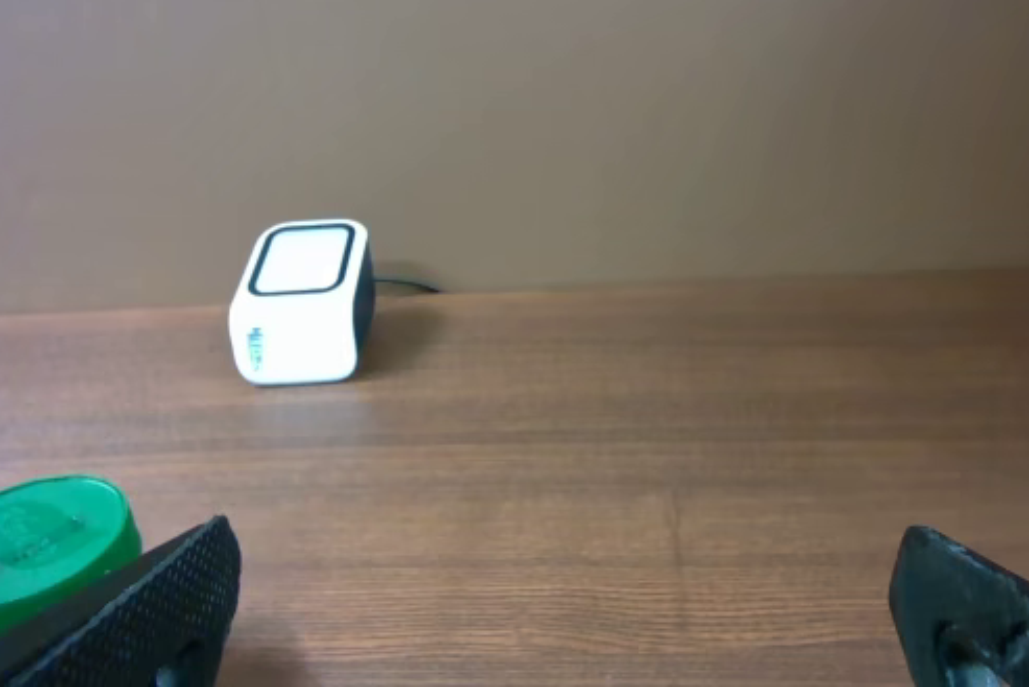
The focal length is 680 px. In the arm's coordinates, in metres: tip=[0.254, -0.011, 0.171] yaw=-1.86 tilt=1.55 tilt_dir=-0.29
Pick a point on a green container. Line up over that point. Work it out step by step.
Green container: pixel (40, 537)
Going straight down, the gripper lands: below the picture
Gap right in the picture ≈ -0.199 m
Gap up in the picture ≈ 0.116 m
Picture right, in the arm's axes = (cos(yaw), sin(yaw)) = (cos(-1.86), sin(-1.86)) = (-0.285, -0.958)
Picture up, in the arm's axes = (-sin(yaw), cos(yaw)) = (0.958, -0.285)
Move = gap right · picture right + gap up · picture up = -0.199 · (-0.285, -0.958) + 0.116 · (0.958, -0.285) = (0.168, 0.158) m
Goal = tip + move = (0.254, -0.011) + (0.168, 0.158) = (0.422, 0.147) m
Distance to move = √(0.168² + 0.158²) = 0.231 m
Lined up already (within 0.02 m)? 0.231 ≥ 0.02, so no
